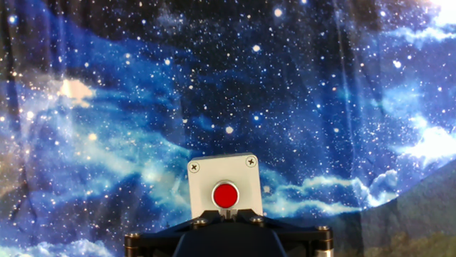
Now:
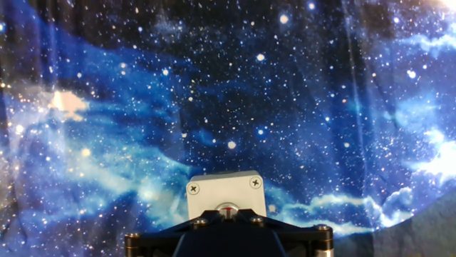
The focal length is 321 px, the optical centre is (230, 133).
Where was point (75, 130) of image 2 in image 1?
[83, 116]
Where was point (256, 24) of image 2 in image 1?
[252, 17]
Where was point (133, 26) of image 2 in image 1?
[137, 19]
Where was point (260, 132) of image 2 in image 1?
[256, 118]
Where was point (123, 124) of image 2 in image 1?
[128, 111]
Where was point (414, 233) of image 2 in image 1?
[399, 213]
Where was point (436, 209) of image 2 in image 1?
[419, 190]
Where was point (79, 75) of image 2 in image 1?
[86, 64]
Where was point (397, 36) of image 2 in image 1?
[383, 28]
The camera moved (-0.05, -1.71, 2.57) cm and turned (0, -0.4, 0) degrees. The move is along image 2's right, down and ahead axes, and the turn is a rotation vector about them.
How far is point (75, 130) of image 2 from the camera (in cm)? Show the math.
In image 1: (83, 116)
Lens distortion: small
With the camera's turn undone = (83, 116) rotated by (0, 0.4, 0) degrees = (86, 116)
Shift in y = 116 - 130 = -14 px
Pixels from centre = 116 - 133 = -17 px
Depth = (focal length × move down - pixels from centre × move ahead) / shift = (321 × (-1.71) - (-17) × 2.57) / (-14) = (-548.91 - (-43.69)) / (-14) = -505.22 / (-14) = 36.1 cm
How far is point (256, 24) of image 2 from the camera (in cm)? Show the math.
In image 1: (252, 17)
Lens distortion: small
With the camera's turn undone = (252, 17) rotated by (0, 0.4, 0) degrees = (254, 17)
Shift in y = 17 - 24 = -7 px, too small to triangulate
Depth ≈ 36.8 cm
